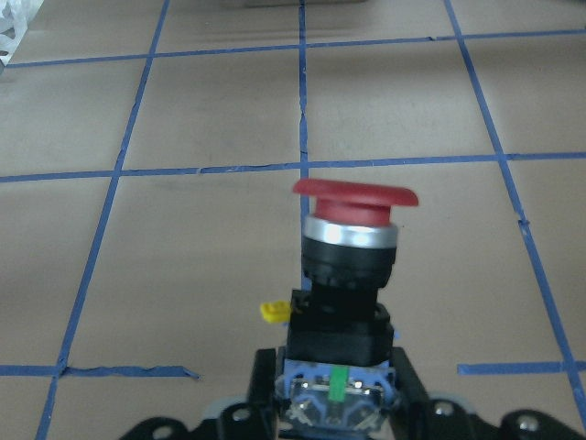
What depth does the camera see pixel (465, 59) at?
Answer: ~61.6 cm
Report the depth value at pixel (27, 70).
Answer: ~67.0 cm
Of the two, pixel (241, 136) and pixel (399, 30), which is closest to the camera?
Answer: Pixel (241, 136)
Is it the case that pixel (510, 181) is closer to the camera than pixel (332, 263)?
Answer: No
So how far away from us is pixel (541, 44) in this picture?
Answer: ~62.3 cm
